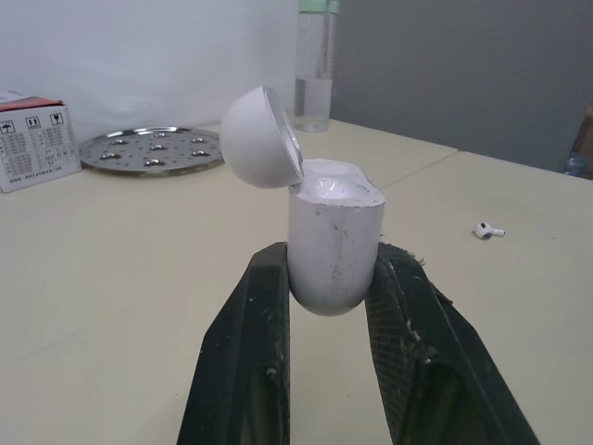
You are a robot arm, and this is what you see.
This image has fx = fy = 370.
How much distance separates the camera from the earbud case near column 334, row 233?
I'd say 0.075 metres.

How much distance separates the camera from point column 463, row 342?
I'd say 0.062 metres.

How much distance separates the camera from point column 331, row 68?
I'd say 0.662 metres.

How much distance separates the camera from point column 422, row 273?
I'd say 0.075 metres.

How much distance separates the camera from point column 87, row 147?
I'd say 0.506 metres.

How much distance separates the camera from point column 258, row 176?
I'd say 0.079 metres.

